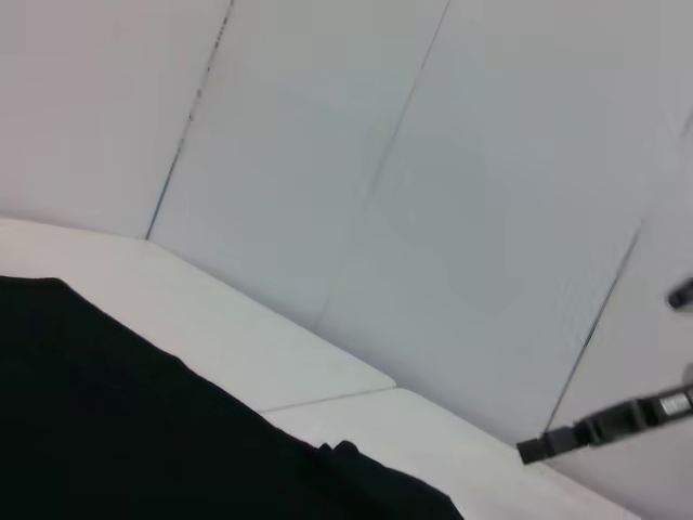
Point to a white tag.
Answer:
(675, 404)

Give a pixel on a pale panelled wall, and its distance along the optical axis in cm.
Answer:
(325, 161), 101.6 cm

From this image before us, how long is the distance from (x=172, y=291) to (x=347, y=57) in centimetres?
43.6

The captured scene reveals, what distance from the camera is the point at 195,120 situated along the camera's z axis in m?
1.13

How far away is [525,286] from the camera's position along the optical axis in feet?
2.79

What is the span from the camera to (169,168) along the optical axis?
1.15 m

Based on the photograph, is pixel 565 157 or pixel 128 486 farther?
pixel 565 157

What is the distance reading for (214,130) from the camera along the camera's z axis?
111.7 centimetres

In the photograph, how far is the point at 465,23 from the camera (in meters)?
0.92

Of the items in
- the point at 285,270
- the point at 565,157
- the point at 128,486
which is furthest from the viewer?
the point at 285,270

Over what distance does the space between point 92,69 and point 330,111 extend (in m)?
0.36

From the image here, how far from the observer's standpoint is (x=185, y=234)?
1.15 meters

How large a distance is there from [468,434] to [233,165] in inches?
22.71

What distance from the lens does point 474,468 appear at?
721 millimetres

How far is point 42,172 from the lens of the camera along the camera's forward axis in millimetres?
1017

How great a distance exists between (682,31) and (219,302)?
699 millimetres

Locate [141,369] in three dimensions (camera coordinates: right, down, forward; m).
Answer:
(-0.186, 0.100, 0.624)

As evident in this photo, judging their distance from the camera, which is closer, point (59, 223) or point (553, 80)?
point (553, 80)

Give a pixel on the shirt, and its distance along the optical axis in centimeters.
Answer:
[108, 421], 51.2 centimeters

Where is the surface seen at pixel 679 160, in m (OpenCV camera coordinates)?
(0.399, -0.121, 0.782)
